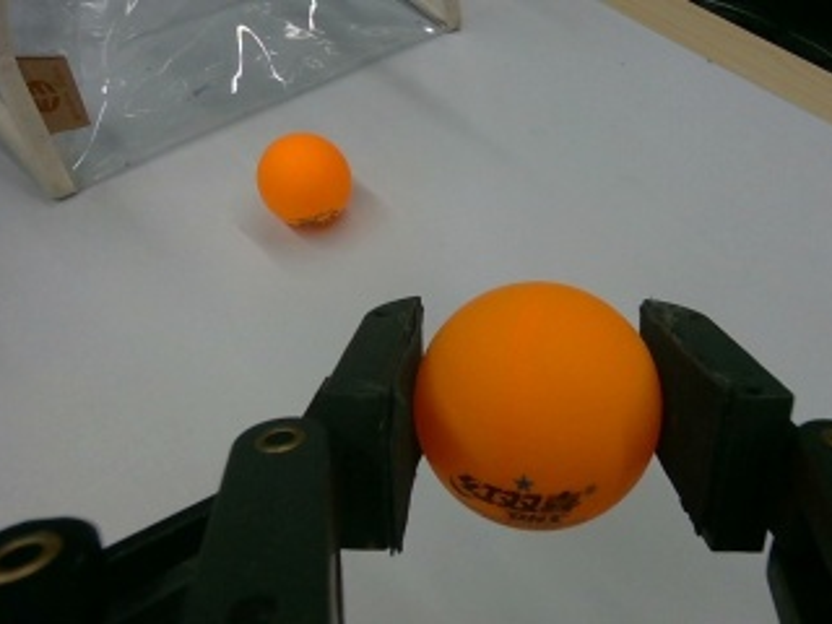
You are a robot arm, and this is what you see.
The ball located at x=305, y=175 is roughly 3.8 centimeters across.
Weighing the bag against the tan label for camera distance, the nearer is the tan label.
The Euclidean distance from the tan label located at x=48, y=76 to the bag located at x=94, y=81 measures 7.7 centimeters.
